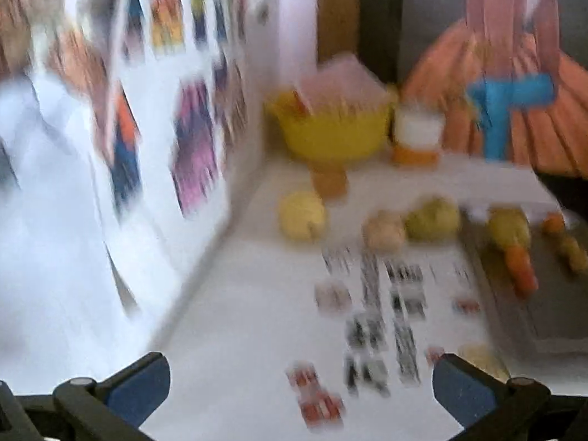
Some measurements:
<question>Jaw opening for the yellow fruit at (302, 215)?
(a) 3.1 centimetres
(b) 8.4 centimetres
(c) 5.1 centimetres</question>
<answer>c</answer>
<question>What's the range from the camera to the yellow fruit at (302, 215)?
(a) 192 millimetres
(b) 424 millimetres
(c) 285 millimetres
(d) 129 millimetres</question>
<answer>b</answer>
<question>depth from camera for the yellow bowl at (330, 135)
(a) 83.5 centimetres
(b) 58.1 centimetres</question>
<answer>b</answer>
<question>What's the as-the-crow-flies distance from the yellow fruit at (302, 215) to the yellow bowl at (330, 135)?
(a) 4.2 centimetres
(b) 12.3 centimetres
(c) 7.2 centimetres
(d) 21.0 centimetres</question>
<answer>d</answer>
